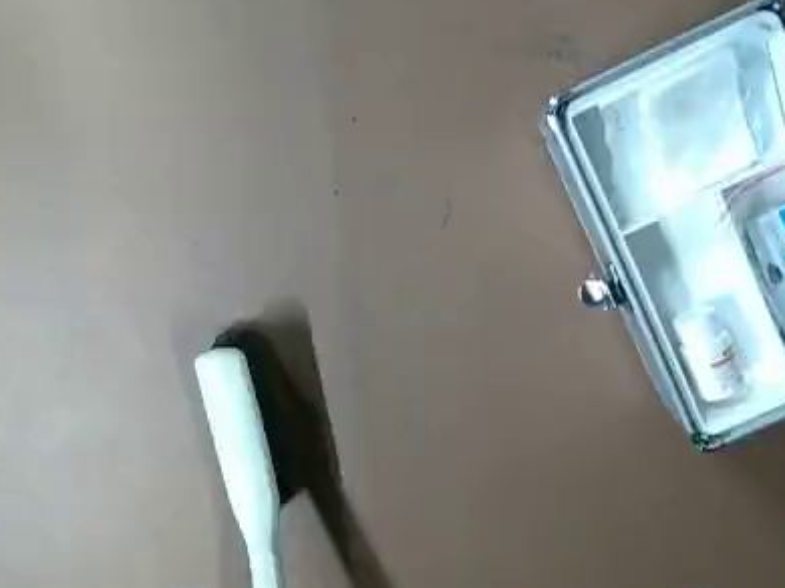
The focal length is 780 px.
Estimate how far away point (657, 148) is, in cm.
48.5
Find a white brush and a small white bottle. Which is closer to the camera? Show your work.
White brush: at (222, 371), depth ~ 57.6 cm
Small white bottle: at (711, 351), depth ~ 51.0 cm
Depths: 51.0 < 57.6
Closer to the camera: small white bottle
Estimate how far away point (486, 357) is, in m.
0.616
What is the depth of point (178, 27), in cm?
56.6
